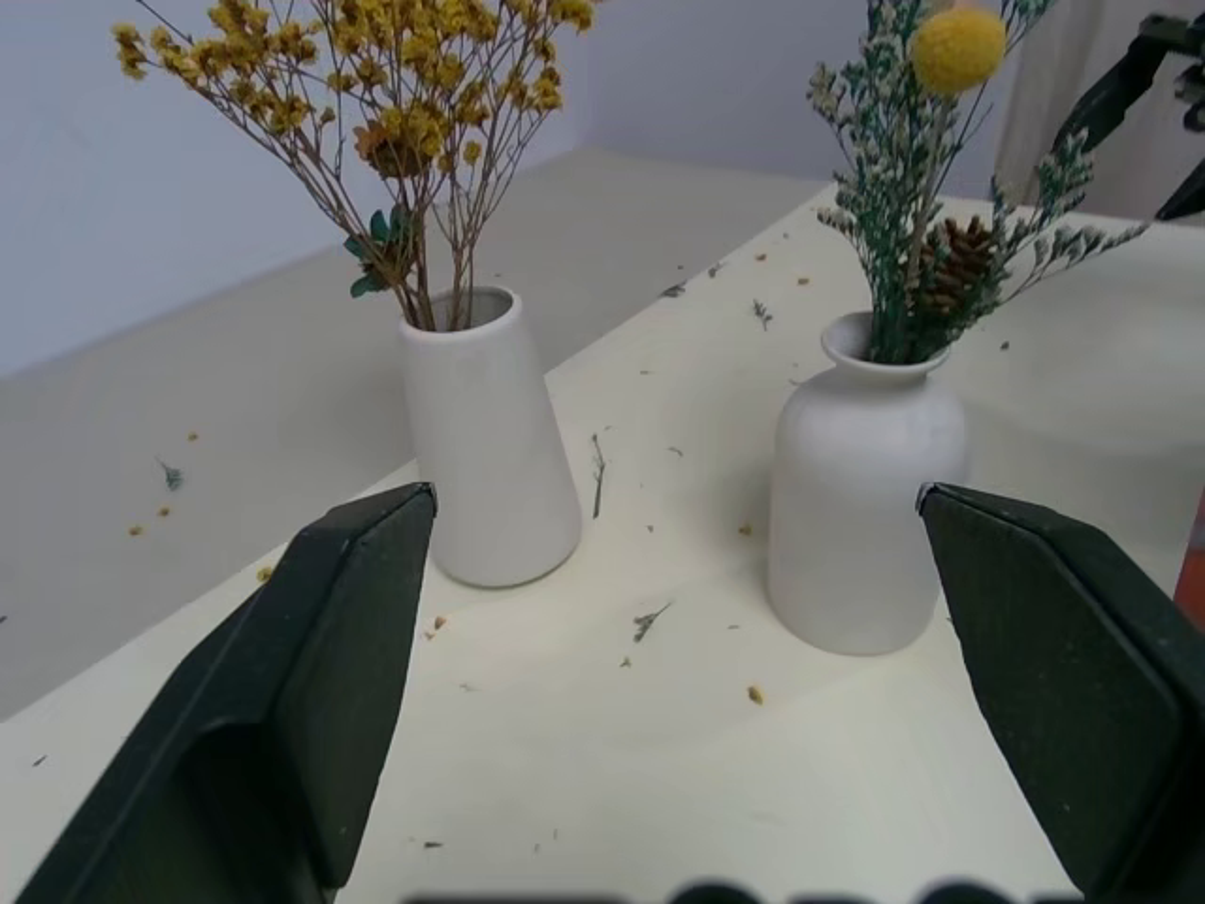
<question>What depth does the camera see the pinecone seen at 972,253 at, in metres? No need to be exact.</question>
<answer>That's 0.25 metres.</answer>
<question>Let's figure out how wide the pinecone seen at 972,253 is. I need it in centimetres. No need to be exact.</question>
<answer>Looks like 2 centimetres.</answer>
